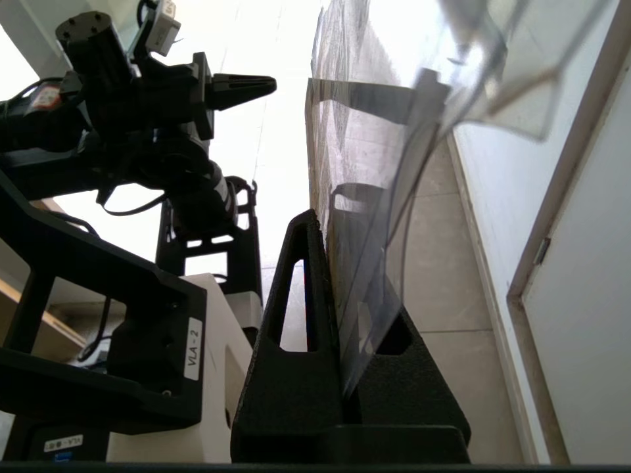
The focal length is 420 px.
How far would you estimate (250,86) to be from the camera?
1.562ft

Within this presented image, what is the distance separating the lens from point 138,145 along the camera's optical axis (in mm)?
489

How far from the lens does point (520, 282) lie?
3.788 ft

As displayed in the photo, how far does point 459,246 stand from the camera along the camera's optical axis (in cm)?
156.3

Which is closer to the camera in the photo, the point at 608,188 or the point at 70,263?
the point at 70,263

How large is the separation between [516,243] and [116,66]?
1.000 metres

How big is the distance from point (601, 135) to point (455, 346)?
0.810 meters

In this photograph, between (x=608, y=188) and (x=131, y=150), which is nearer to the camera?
(x=131, y=150)

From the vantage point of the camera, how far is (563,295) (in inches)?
36.41

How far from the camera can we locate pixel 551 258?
978 millimetres

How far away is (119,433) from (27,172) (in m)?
0.401

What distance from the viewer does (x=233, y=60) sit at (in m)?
2.377

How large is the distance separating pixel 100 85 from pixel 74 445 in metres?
0.387

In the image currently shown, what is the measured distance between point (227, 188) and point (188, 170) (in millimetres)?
101

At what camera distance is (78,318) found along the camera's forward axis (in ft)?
5.555

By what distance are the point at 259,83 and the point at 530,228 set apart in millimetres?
771

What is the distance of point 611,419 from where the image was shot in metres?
0.771

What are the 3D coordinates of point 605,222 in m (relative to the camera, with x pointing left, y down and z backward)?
(-0.481, -0.024, -0.738)

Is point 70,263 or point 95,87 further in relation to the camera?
point 95,87

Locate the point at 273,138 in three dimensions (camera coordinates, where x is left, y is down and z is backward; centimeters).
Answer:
(21.1, -48.2, -207.3)

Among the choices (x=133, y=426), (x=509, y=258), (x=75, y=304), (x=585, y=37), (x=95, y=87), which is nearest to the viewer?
(x=133, y=426)

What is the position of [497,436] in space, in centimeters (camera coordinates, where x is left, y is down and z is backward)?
(-49.4, 54.5, -118.7)

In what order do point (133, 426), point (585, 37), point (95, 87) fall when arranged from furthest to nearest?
1. point (585, 37)
2. point (95, 87)
3. point (133, 426)
